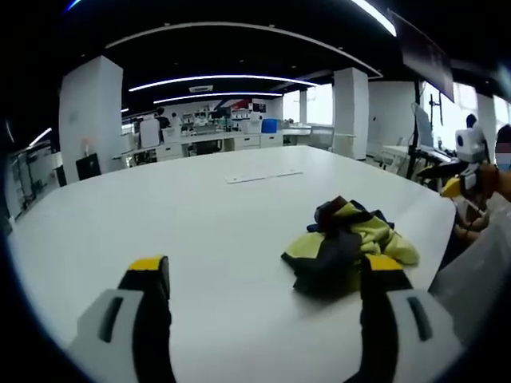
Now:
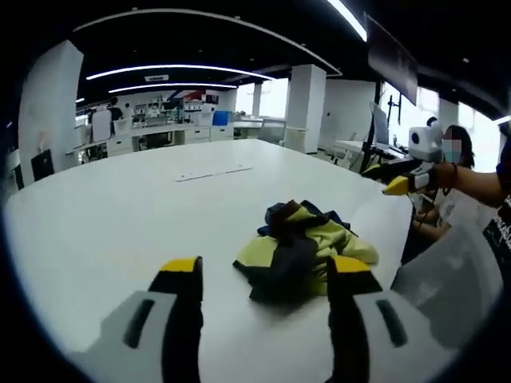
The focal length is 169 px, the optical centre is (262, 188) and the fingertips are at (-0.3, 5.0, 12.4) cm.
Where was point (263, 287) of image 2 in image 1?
[307, 278]
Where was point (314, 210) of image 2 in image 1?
[361, 208]
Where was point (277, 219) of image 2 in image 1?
[325, 214]
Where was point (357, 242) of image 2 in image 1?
[399, 241]
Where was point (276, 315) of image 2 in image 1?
[317, 305]
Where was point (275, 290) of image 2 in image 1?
[317, 282]
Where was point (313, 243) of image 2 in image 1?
[358, 238]
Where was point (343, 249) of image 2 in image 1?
[386, 246]
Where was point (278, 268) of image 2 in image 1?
[322, 260]
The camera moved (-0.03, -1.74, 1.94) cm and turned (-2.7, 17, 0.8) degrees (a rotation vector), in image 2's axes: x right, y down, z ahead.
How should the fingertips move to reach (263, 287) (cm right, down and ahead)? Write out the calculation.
Same point in image 1: (307, 278)
Lens distortion: too large to triangulate
Estimated depth ≈ 18.1 cm
Right of the camera ≈ 0.0 cm
Down from the camera ≈ 12.2 cm
From the fingertips = (right, down, depth) − fingertips = (0.0, 12.2, 18.1) − (-0.3, 5.0, 12.4) = (0.3, 7.2, 5.7) cm
Between the fingers? no
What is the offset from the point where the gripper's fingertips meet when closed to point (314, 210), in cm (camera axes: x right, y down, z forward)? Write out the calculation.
Same point in image 1: (361, 208)
Lens distortion: too large to triangulate
Estimated depth ≈ 29.4 cm
Right of the camera ≈ 9.4 cm
Down from the camera ≈ 4.0 cm
From the fingertips = (right, down, depth) − fingertips = (9.4, 4.0, 29.4) − (-0.3, 5.0, 12.4) = (9.7, -1.0, 17.0) cm
Between the fingers? no
